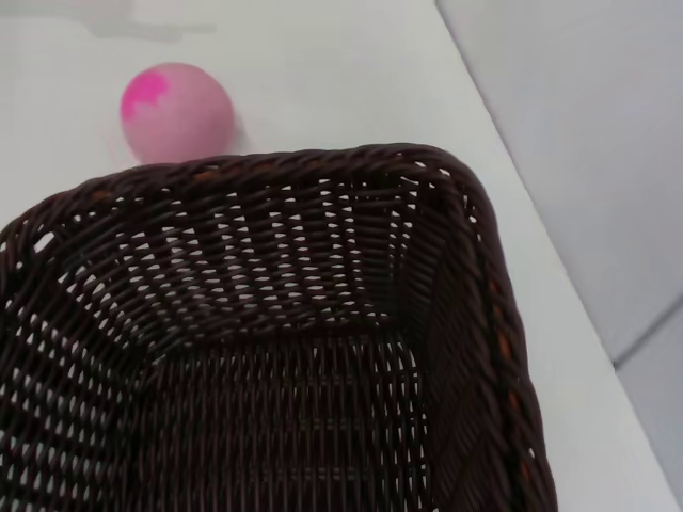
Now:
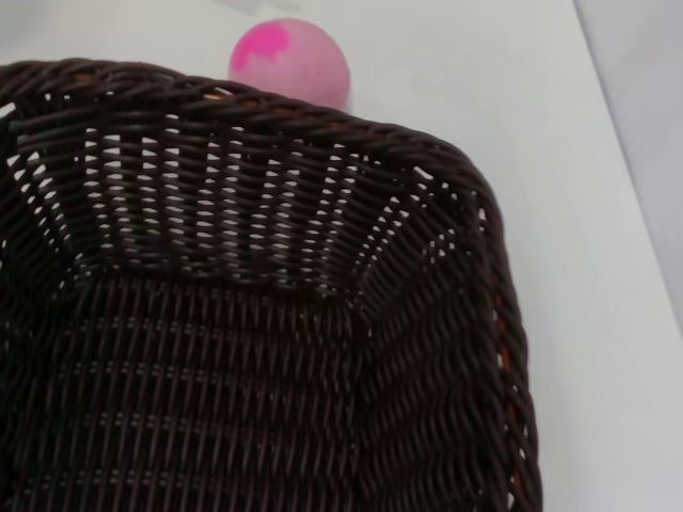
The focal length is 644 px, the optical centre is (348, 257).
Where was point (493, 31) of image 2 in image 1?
[363, 38]
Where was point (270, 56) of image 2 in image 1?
[153, 100]
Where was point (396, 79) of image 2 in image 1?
[281, 97]
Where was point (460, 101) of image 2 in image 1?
[343, 106]
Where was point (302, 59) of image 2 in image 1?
[183, 97]
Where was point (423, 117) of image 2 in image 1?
[311, 127]
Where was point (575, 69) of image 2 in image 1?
[442, 58]
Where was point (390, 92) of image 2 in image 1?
[277, 110]
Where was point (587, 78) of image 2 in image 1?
[453, 63]
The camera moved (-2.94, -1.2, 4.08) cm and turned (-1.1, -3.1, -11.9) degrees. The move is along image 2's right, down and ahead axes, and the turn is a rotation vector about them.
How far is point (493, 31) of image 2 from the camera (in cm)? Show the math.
Match in image 1: (363, 38)
Lens distortion: small
With the camera's turn undone = (363, 38) rotated by (1.1, 3.1, 11.9) degrees = (445, 35)
Parallax in x = 445 - 493 = -48 px
Pixels from centre = 445 - 348 = 97 px
Depth = (focal length * move right - pixels from centre * move ahead) / parallax = (644 * (-2.94) - 97 * 4.08) / (-48) = (-1893.36 - 395.76) / (-48) = -2289.12 / (-48) = 47.7 cm
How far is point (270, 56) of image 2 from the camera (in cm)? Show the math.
Match in image 1: (153, 100)
Lens distortion: small
With the camera's turn undone = (153, 100) rotated by (1.1, 3.1, 11.9) degrees = (227, 56)
Parallax in x = 227 - 270 = -43 px
Pixels from centre = 227 - 348 = -121 px
Depth = (focal length * move right - pixels from centre * move ahead) / parallax = (644 * (-2.94) - (-121) * 4.08) / (-43) = (-1893.36 - (-493.68)) / (-43) = -1399.68 / (-43) = 32.6 cm
